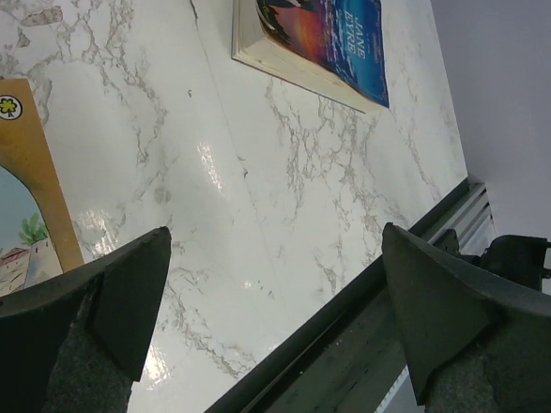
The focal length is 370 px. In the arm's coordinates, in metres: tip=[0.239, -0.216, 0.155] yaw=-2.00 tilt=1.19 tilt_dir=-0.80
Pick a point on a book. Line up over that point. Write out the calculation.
Book: pixel (306, 27)
Going straight down, the gripper lands at: (137, 243)
Error right in the picture ≈ 0.135 m
Error up in the picture ≈ 0.206 m
Picture right, in the arm's axes = (cos(yaw), sin(yaw)) = (cos(-2.00), sin(-2.00)) = (-0.416, -0.909)
Picture up, in the arm's axes = (-sin(yaw), cos(yaw)) = (0.909, -0.416)
Move = error right × picture right + error up × picture up = 0.135 × (-0.416, -0.909) + 0.206 × (0.909, -0.416) = (0.131, -0.208) m
New position = tip + move = (0.239, -0.216) + (0.131, -0.208) = (0.370, -0.424) m
Length of the move = √(0.131² + (-0.208)²) = 0.246 m
Already lined up (within 0.02 m)? 0.246 ≥ 0.02, so no
